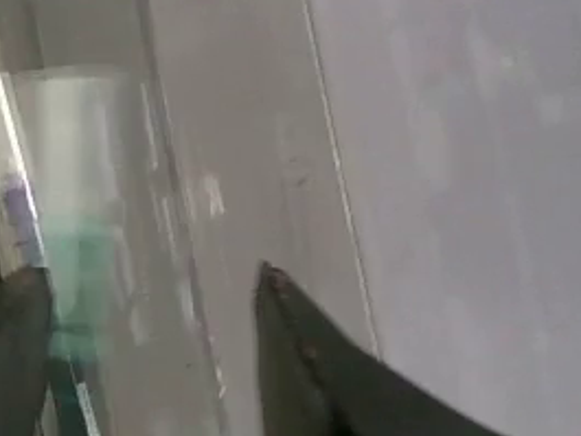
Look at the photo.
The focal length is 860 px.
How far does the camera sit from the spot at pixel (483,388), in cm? 33.9 cm.
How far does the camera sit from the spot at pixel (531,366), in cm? 33.5 cm.
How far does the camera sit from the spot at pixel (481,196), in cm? 33.7 cm.
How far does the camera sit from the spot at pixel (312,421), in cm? 9.3 cm.
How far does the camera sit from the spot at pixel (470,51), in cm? 33.7 cm.
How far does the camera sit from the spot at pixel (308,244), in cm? 33.1 cm.
